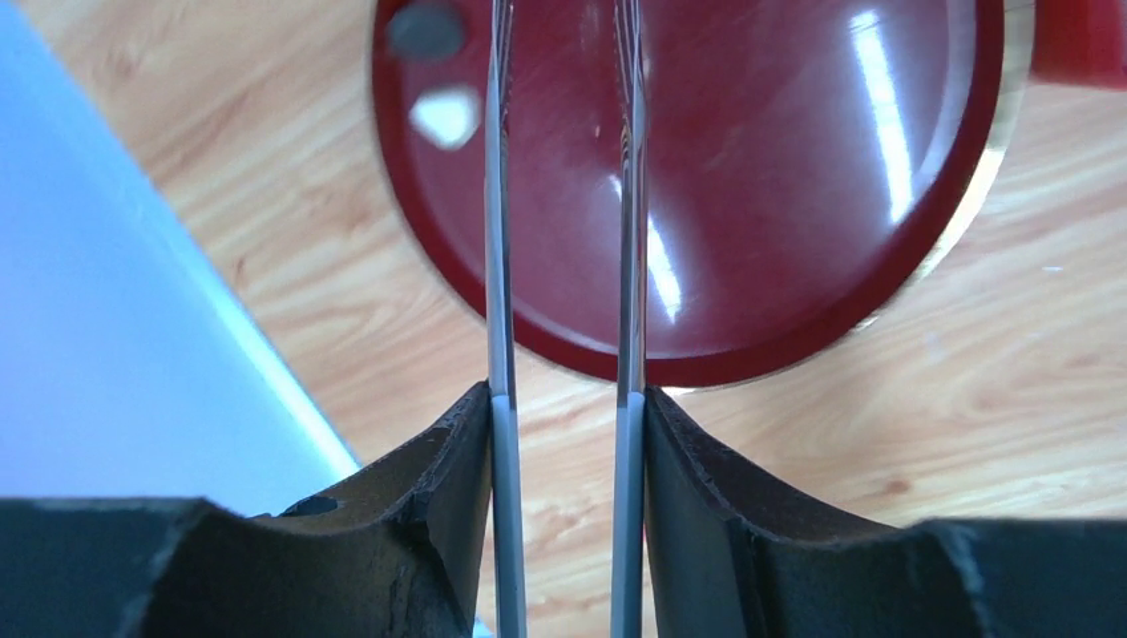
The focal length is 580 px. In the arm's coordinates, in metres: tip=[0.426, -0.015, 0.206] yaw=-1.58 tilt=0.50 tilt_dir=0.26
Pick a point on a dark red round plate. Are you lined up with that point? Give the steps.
Dark red round plate: pixel (827, 125)
Spot straight below the gripper: (617, 221)
Error right in the picture ≈ 0.102 m
Error up in the picture ≈ 0.055 m
Picture right, in the arm's axes = (cos(yaw), sin(yaw)) = (cos(-1.58), sin(-1.58)) = (-0.009, -1.000)
Picture up, in the arm's axes = (-sin(yaw), cos(yaw)) = (1.000, -0.009)
Move = error right * picture right + error up * picture up = 0.102 * (-0.009, -1.000) + 0.055 * (1.000, -0.009) = (0.054, -0.102) m
Target = tip + move = (0.426, -0.015) + (0.054, -0.102) = (0.480, -0.117) m
Distance to move = sqrt(0.054^2 + (-0.102)^2) = 0.115 m
Lined up (within 0.02 m)? 0.115 >= 0.02, so no
